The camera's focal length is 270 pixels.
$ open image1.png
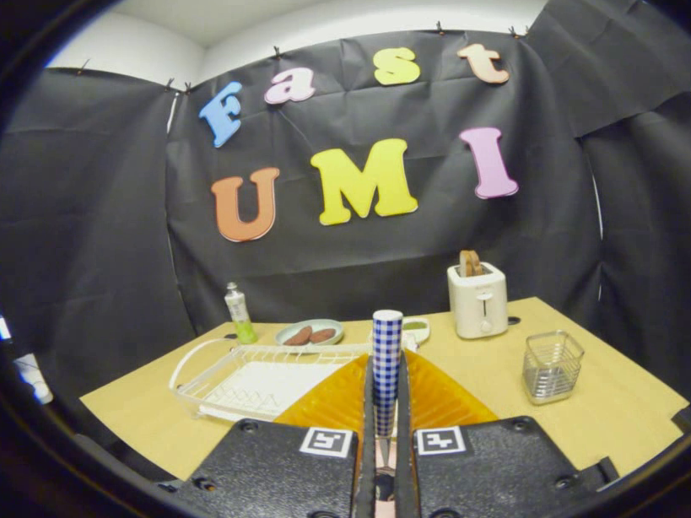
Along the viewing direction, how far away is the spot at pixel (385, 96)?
0.839 m
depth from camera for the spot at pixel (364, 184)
0.888 m
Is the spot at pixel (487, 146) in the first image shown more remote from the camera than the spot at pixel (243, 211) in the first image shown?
nope
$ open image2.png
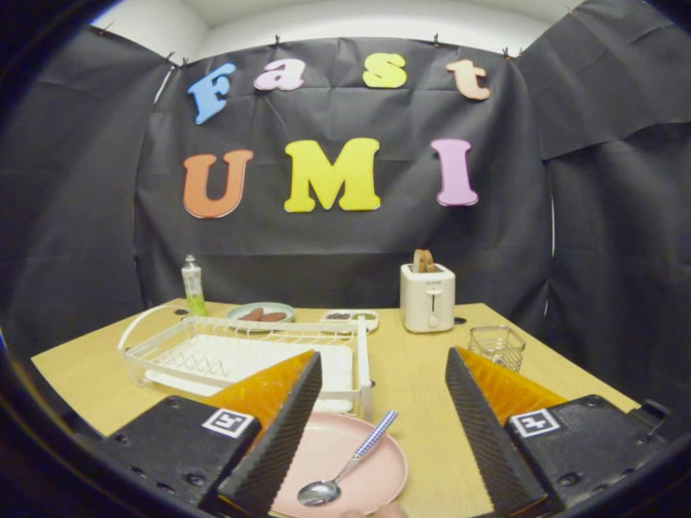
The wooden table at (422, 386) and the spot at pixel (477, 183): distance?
0.830 m
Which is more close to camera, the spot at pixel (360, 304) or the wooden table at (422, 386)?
the wooden table at (422, 386)
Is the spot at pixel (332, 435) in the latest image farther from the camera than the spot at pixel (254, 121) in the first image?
nope
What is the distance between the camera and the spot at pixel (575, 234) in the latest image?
0.705 m
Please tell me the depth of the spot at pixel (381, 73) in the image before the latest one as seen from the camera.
0.825 m
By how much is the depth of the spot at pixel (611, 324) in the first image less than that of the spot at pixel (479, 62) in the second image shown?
0.228 m
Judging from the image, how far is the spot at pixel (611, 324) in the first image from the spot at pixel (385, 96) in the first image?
1.325 m
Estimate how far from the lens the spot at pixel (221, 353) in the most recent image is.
0.484 m
